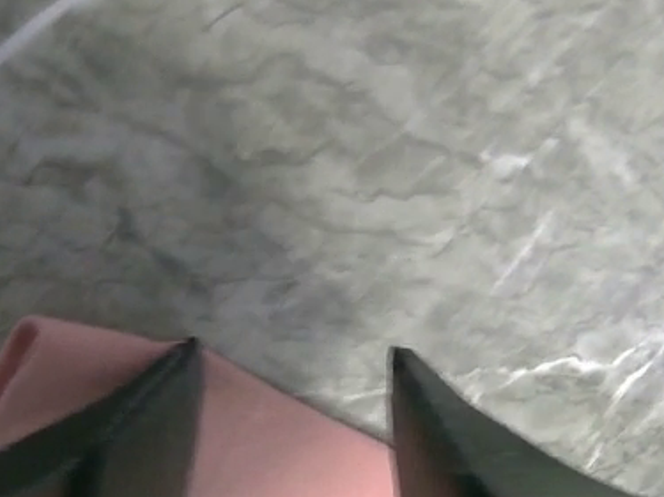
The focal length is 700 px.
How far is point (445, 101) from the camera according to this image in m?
0.16

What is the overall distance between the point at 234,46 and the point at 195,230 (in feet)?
0.12

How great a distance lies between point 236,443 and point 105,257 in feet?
0.20

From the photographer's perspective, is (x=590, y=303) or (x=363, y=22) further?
(x=590, y=303)

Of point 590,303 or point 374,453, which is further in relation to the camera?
point 590,303

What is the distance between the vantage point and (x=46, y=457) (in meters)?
0.08

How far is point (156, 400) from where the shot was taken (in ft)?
0.36

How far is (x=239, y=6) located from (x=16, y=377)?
0.08 metres

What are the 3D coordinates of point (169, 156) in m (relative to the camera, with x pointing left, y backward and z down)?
(0.031, -0.133, -0.018)

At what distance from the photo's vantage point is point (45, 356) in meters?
0.13

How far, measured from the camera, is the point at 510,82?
0.17 m

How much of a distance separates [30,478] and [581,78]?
0.534ft

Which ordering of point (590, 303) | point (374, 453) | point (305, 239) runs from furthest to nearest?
point (590, 303)
point (374, 453)
point (305, 239)

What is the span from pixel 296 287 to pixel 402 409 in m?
0.05

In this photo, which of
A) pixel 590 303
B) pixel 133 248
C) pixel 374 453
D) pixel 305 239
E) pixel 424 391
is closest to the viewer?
pixel 424 391

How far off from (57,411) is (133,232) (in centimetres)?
3.9

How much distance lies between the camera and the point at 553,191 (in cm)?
19.4

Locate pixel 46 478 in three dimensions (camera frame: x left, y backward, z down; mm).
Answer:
(32, -75, 25)

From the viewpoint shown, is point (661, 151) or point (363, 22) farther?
point (661, 151)

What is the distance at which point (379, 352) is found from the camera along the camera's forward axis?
183 millimetres

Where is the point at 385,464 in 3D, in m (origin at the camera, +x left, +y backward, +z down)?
(-0.015, -0.199, 0.063)

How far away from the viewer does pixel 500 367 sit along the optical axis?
8.33 inches

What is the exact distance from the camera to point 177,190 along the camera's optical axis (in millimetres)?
137
